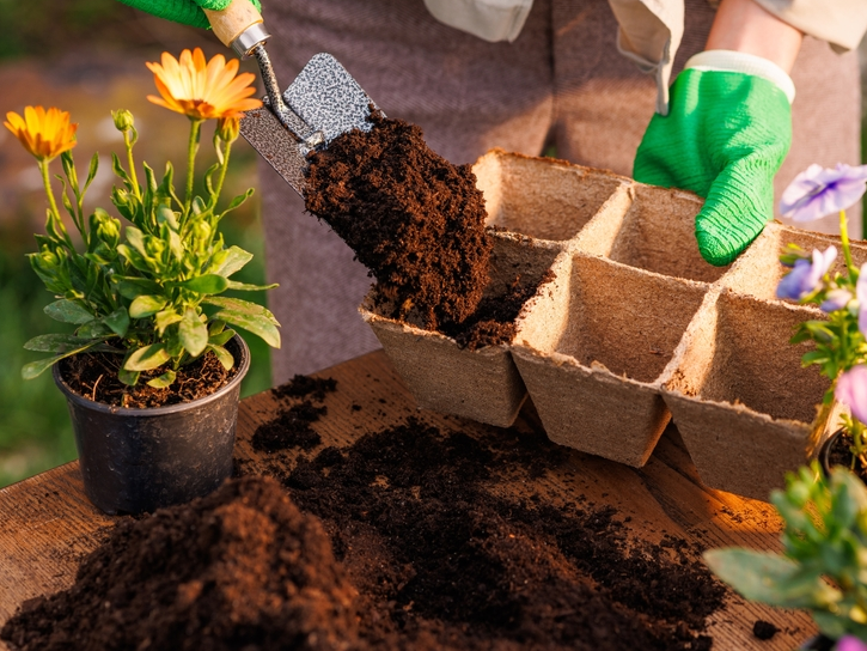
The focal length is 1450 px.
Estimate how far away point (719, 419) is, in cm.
71.2
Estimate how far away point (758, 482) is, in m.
0.734
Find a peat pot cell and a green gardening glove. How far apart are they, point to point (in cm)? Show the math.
Peat pot cell: at (604, 354), depth ~ 83.7 cm
Green gardening glove: at (721, 146), depth ~ 87.5 cm
Gap across the image ~ 14.2 cm
Depth gap = 87.5 - 83.7 = 3.8 cm
Distance = sqrt(gap across the image**2 + depth gap**2) = sqrt(14.2**2 + 3.8**2) = 14.7 cm
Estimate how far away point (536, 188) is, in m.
0.894
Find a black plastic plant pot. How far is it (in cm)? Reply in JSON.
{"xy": [157, 445], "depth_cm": 72.5}
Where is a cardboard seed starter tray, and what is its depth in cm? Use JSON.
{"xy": [629, 329], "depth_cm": 82.0}
